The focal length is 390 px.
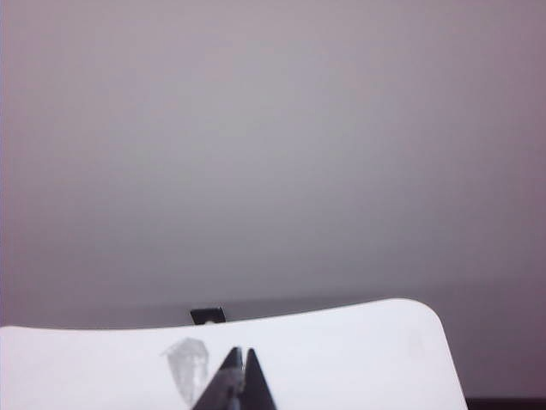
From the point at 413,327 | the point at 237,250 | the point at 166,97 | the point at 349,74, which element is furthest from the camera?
the point at 237,250

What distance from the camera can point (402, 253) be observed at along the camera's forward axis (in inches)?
32.43

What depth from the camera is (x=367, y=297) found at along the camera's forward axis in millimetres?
899

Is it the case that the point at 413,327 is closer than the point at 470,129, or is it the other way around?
the point at 413,327

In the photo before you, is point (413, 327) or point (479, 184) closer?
point (413, 327)

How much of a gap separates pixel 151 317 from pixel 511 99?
3.200 feet

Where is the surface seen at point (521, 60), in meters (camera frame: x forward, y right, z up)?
(0.611, 0.392, 0.227)

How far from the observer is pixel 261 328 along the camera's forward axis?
0.532 m

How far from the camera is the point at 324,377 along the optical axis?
44.0cm

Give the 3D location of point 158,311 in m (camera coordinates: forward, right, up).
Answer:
(1.062, -0.309, -0.287)

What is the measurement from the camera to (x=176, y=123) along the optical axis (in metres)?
0.777

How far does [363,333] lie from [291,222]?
0.382 metres

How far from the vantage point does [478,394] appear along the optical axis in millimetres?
1045

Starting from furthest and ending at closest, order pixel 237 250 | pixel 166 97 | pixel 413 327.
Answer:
1. pixel 237 250
2. pixel 166 97
3. pixel 413 327

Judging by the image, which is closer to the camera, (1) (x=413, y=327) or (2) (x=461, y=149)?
(1) (x=413, y=327)

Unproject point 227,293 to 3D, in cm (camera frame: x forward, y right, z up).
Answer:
(97.9, -11.5, -22.1)

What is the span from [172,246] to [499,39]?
0.766m

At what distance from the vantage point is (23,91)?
808mm

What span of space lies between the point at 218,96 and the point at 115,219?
1.341 feet

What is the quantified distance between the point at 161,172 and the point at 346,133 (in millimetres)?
398

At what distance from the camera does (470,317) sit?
87.6 cm

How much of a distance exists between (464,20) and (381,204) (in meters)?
0.343

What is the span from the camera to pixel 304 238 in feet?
2.799
